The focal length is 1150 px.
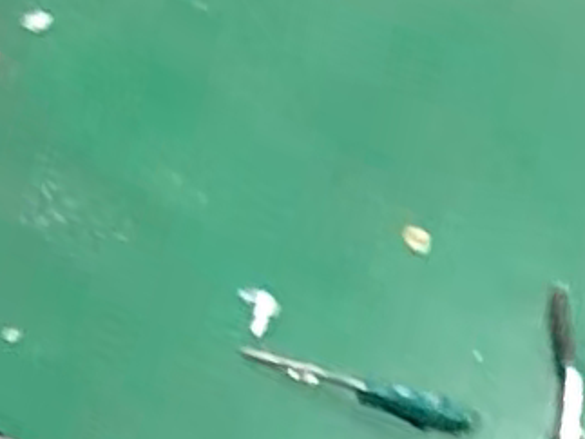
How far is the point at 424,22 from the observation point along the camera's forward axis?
105.3 cm

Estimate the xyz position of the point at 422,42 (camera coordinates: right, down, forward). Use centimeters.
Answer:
(11.7, -15.7, 104.4)

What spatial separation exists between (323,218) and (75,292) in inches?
8.05

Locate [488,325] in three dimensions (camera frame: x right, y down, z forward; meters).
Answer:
(0.155, 0.084, 0.910)

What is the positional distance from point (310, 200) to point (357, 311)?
0.325 ft

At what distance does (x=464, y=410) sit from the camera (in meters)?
0.863

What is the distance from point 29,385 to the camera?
88.3 cm

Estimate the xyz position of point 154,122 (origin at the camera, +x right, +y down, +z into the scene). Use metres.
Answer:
(-0.112, -0.079, 0.951)

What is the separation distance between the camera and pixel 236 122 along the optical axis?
952 millimetres

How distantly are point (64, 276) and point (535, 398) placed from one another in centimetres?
37.7

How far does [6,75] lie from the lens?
3.114 feet

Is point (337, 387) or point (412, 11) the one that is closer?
point (337, 387)

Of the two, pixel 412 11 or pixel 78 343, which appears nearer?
pixel 78 343

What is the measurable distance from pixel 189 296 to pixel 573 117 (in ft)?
1.275

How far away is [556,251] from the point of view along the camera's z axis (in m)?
0.932

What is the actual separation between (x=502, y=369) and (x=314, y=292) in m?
0.160

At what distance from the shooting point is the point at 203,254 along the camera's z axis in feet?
2.978

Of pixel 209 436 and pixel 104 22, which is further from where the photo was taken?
pixel 104 22

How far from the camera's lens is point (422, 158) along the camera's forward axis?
3.174 ft

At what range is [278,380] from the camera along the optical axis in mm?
883

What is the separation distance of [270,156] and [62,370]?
0.238 meters
